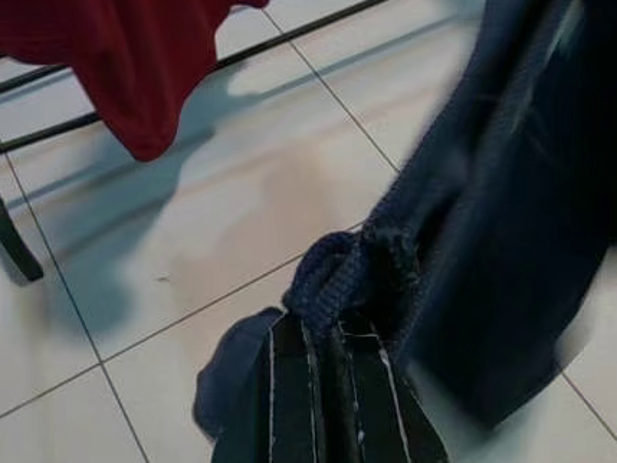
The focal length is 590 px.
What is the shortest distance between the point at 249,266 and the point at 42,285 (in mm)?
313

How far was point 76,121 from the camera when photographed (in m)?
0.929

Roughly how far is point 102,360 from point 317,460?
0.807 meters

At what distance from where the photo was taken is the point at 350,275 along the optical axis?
0.314 ft

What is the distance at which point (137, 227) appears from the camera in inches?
35.52

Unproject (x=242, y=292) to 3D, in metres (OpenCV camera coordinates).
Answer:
(-0.098, 0.090, 0.859)

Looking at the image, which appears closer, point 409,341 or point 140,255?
point 409,341

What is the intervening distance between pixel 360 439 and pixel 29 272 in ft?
2.854

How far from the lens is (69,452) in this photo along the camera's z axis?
0.748 metres

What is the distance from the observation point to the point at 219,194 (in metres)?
0.932

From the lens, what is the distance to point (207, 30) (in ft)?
2.318

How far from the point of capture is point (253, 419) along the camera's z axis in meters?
0.075

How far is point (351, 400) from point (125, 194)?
2.975ft

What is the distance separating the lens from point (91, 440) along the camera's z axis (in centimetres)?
75.6

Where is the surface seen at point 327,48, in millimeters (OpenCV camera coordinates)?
(34, -341, 1088)

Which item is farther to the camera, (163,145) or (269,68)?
(269,68)

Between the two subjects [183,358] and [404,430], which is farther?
[183,358]
